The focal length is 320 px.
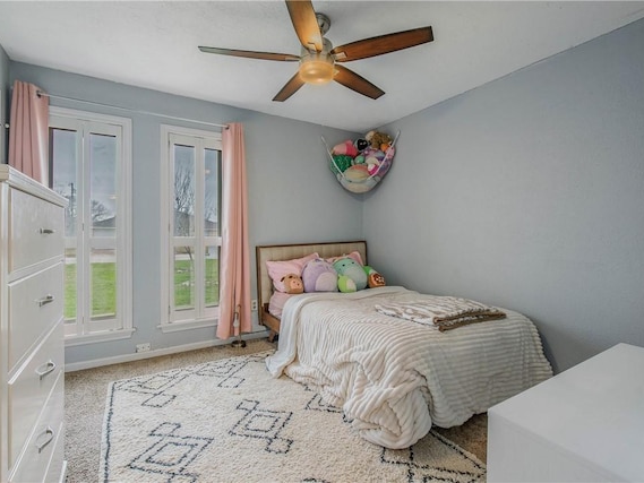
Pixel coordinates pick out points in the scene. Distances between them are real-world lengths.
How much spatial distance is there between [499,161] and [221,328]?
9.82ft

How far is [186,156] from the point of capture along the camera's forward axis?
3.23 m

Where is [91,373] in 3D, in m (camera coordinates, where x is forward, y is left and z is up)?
(2.69, 1.91, -1.10)

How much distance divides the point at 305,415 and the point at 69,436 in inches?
53.4

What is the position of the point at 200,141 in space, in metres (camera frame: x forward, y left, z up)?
(3.26, 1.23, 1.01)

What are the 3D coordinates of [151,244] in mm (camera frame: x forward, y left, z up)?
(3020, 1598, -32)

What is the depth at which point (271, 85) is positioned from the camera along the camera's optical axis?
2.84 meters

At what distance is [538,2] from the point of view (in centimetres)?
176

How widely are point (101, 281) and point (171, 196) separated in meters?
0.97

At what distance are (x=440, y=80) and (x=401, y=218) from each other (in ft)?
4.77

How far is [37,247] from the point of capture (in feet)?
3.41

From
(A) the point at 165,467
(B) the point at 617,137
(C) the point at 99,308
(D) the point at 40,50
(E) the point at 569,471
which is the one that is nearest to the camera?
(E) the point at 569,471

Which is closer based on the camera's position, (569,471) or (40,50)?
(569,471)

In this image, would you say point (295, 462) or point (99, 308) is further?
point (99, 308)

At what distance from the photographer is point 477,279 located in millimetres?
2810

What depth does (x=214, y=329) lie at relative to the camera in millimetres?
3349

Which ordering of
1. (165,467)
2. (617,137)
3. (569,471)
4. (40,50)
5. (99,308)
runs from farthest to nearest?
(99,308) → (40,50) → (617,137) → (165,467) → (569,471)

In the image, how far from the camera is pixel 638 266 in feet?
6.14

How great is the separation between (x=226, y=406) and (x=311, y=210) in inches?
91.5

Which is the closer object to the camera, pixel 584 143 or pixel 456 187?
pixel 584 143

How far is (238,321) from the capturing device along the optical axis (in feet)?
10.8

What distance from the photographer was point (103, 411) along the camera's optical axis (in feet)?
7.00

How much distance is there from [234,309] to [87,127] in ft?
6.82
